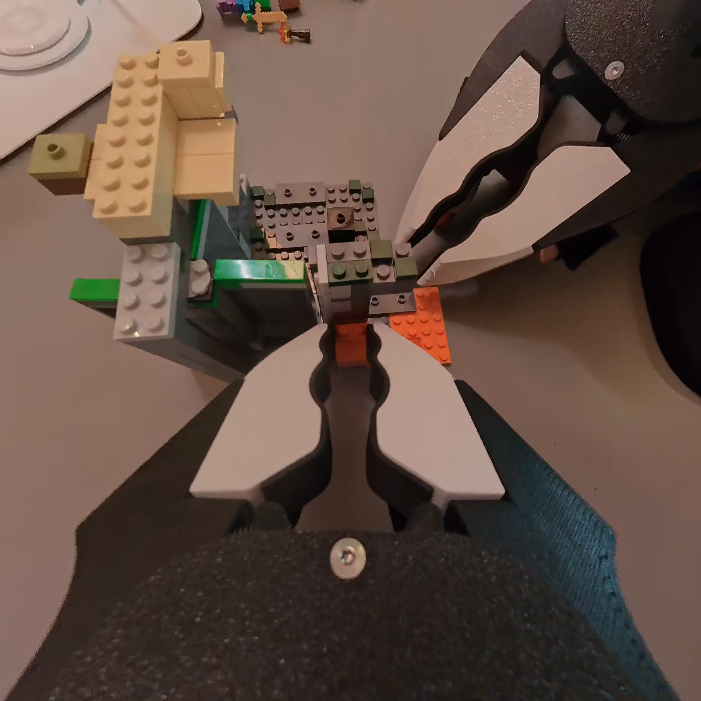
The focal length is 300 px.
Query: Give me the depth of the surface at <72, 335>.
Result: It's 177 mm away.
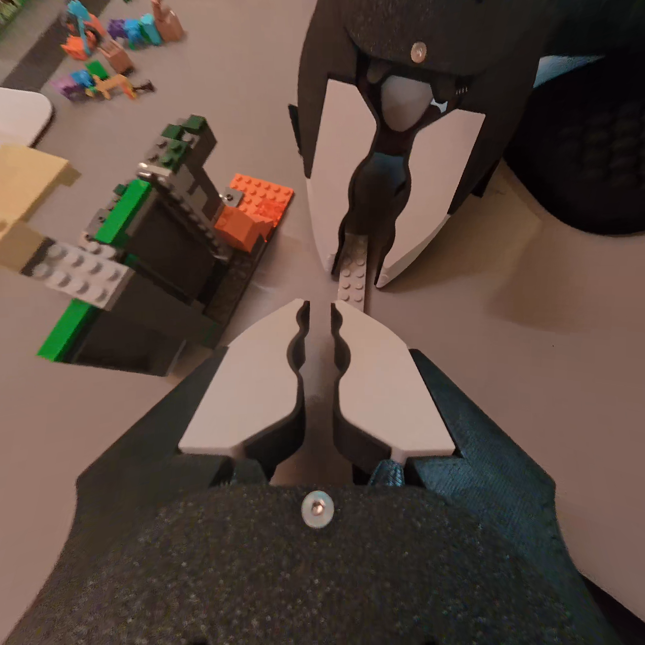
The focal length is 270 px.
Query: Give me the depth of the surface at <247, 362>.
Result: It's 87 mm away.
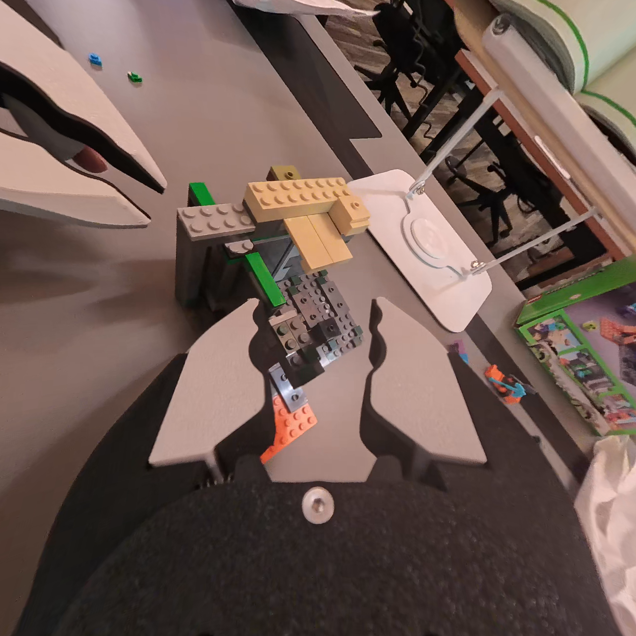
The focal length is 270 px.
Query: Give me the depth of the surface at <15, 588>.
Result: It's 112 mm away.
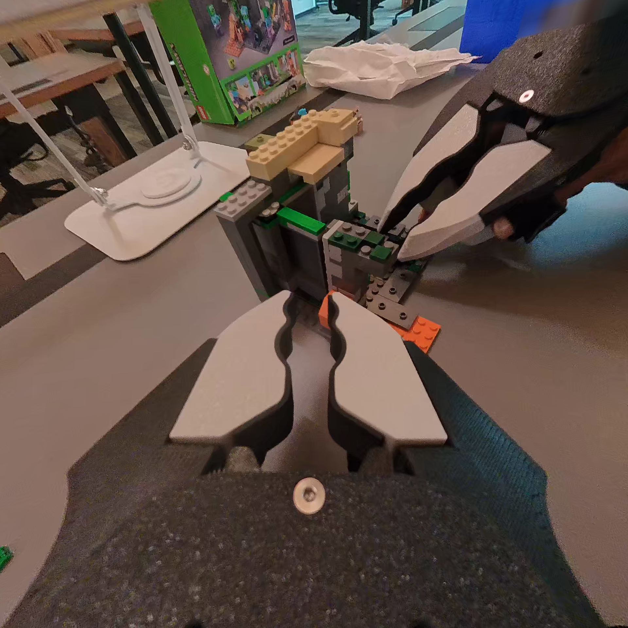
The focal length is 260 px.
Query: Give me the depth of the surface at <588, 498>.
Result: It's 122 mm away.
